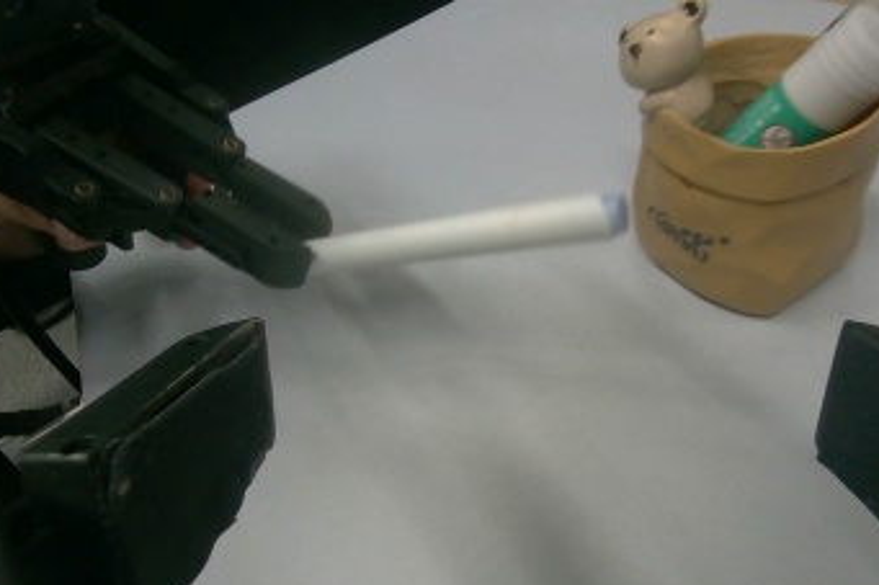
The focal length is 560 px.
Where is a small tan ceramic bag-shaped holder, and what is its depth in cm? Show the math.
Location: (746, 212)
Opposite edges: (642, 134), (861, 201)
Size in pixels = √((861 - 642)² + (201 - 134)²) = 229 px
Real size ≈ 7.5 cm
Distance = focal length × real size / size in pixels = 560 × 7.5 / 229 = 18.3 cm
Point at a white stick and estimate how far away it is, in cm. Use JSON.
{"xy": [589, 217], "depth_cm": 14.1}
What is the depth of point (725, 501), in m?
0.174
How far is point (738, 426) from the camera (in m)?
0.189
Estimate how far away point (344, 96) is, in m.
0.449
